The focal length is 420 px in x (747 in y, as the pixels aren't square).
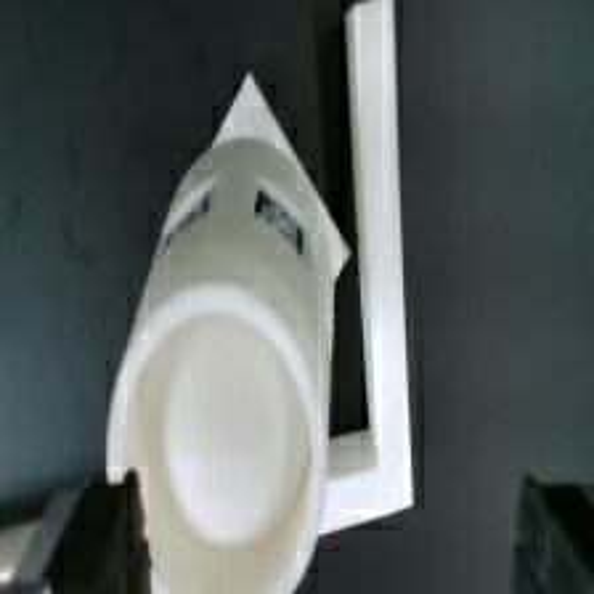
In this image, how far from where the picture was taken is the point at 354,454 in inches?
10.90

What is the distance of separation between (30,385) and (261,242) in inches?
8.50

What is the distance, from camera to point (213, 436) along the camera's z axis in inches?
5.51

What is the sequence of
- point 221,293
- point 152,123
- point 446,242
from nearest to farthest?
point 221,293 < point 152,123 < point 446,242

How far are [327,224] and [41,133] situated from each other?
17.5 centimetres

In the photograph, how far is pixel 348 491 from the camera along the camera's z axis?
0.877 ft

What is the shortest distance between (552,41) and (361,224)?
136 millimetres

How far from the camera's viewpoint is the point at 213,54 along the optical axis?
0.819ft

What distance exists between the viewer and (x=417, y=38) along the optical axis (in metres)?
0.254

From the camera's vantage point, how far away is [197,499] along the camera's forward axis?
0.470ft

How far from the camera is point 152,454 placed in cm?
13.8

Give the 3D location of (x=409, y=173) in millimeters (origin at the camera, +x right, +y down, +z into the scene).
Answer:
(69, -43, 267)

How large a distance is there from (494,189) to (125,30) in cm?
23.4

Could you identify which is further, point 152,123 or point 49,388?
point 49,388

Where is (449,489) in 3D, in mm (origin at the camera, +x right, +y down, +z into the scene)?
(107, 80, 304)

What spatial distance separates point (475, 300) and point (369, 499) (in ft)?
0.340

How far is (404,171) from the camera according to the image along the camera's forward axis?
267 mm

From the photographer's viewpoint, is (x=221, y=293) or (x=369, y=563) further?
(x=369, y=563)

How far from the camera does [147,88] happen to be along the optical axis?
25.1 cm

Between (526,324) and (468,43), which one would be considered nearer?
(468,43)

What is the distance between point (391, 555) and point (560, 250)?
0.548 feet

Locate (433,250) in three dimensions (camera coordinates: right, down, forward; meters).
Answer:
(0.087, -0.015, 0.276)

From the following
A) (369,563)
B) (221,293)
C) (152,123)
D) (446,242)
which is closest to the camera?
(221,293)
